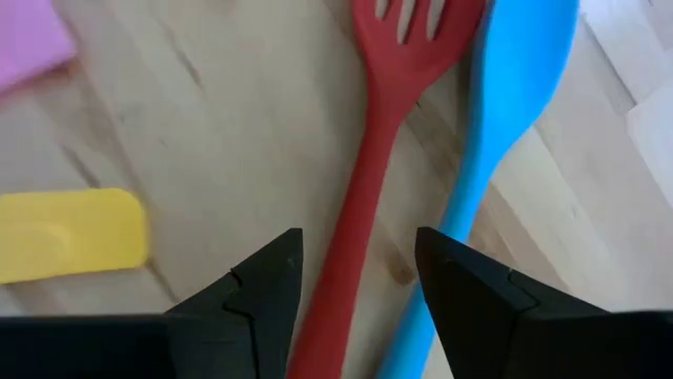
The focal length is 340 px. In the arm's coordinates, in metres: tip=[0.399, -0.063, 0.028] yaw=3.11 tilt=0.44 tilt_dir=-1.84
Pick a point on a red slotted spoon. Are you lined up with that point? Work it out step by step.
Red slotted spoon: pixel (370, 204)
Where the gripper would land: (353, 239)
Error right in the image: about 0.007 m
Error up in the image: about 0.014 m
Image right, in the arm's axes = (cos(yaw), sin(yaw)) = (cos(3.11), sin(3.11)) = (-1.000, 0.032)
Image up, in the arm's axes = (-sin(yaw), cos(yaw)) = (-0.032, -1.000)
Move = error right * image right + error up * image up = 0.007 * (-1.000, 0.032) + 0.014 * (-0.032, -1.000) = (-0.007, -0.014) m
Target = tip + move = (0.399, -0.063) + (-0.007, -0.014) = (0.392, -0.077) m
Length of the move = sqrt((-0.007)^2 + (-0.014)^2) = 0.016 m
Lined up (within 0.02 m)? 0.016 < 0.02, so yes
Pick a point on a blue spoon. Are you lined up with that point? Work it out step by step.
Blue spoon: pixel (494, 158)
Where the gripper would land: (353, 239)
Error right in the image: about 0.060 m
Error up in the image: about 0.034 m
Image right, in the arm's axes = (cos(yaw), sin(yaw)) = (cos(3.11), sin(3.11)) = (-1.000, 0.032)
Image up, in the arm's axes = (-sin(yaw), cos(yaw)) = (-0.032, -1.000)
Move = error right * image right + error up * image up = 0.060 * (-1.000, 0.032) + 0.034 * (-0.032, -1.000) = (-0.061, -0.032) m
Target = tip + move = (0.399, -0.063) + (-0.061, -0.032) = (0.338, -0.095) m
Length of the move = sqrt((-0.061)^2 + (-0.032)^2) = 0.069 m
Lined up (within 0.02 m)? 0.069 >= 0.02, so no
